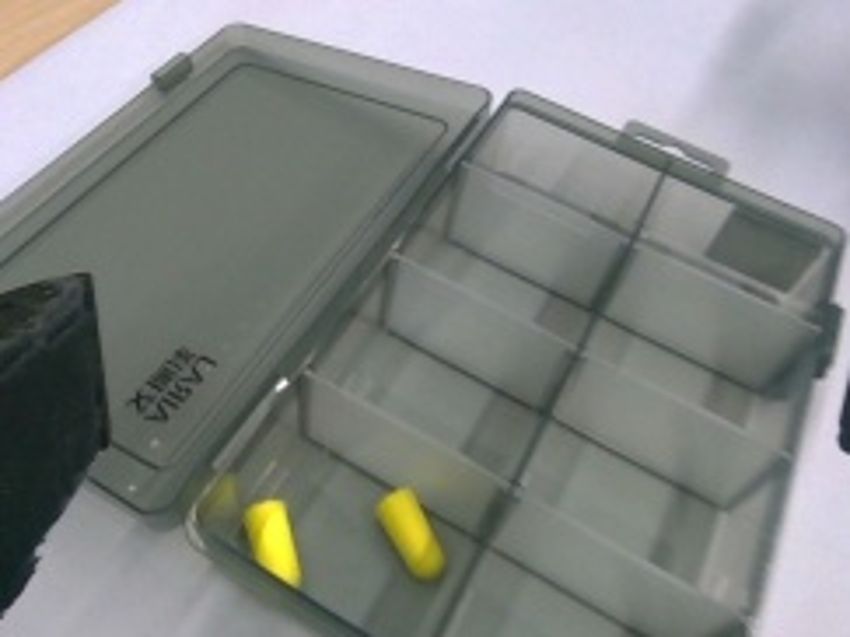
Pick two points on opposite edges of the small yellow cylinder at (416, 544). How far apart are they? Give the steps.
Real span ≈ 2.6 cm
Opposite edges: (392, 496), (434, 580)
Span in the image = √((434 - 392)² + (580 - 496)²) = 94 px
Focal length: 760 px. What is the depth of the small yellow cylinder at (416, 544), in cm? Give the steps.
Distance from the camera = focal length · real span / span in the image = 760 · 2.6 / 94 = 21.0 cm
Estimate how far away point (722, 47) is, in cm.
39.6
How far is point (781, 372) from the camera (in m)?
0.253
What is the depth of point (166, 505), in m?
0.201
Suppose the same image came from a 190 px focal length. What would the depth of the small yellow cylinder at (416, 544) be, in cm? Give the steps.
Distance from the camera = focal length · real span / span in the image = 190 · 2.6 / 94 = 5.3 cm
